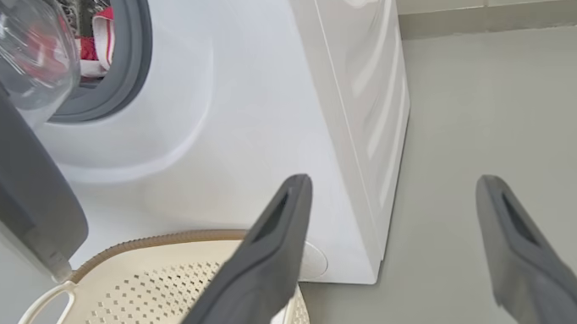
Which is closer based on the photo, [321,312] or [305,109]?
[305,109]

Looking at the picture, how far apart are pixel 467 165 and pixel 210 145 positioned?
43.1cm

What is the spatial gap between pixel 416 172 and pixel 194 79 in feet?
1.385

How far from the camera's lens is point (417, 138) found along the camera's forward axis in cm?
74.5

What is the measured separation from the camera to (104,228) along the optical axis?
0.622 m

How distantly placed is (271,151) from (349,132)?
84 mm

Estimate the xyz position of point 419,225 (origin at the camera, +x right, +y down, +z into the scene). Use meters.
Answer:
(0.192, 0.096, 0.606)

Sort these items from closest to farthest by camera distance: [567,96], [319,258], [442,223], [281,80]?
[281,80]
[319,258]
[442,223]
[567,96]

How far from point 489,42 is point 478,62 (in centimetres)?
9.2

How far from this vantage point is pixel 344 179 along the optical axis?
421mm

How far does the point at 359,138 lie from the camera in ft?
1.531

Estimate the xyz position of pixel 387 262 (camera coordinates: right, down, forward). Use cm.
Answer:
(13.8, 14.1, 58.0)

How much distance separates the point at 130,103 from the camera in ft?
1.525

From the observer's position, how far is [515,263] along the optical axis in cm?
7.3

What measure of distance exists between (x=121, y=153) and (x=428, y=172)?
0.447 m

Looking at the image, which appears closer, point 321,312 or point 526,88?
point 321,312

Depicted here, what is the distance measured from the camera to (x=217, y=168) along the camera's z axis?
46.2cm

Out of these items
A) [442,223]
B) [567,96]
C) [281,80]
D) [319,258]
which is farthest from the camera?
[567,96]

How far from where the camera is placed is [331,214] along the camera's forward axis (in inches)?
18.08

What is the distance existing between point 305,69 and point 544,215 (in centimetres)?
43.1

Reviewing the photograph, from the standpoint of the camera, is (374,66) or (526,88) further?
(526,88)

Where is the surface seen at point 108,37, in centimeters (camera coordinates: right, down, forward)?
(-19.5, -13.8, 49.4)

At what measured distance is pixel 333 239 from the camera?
49.1 cm
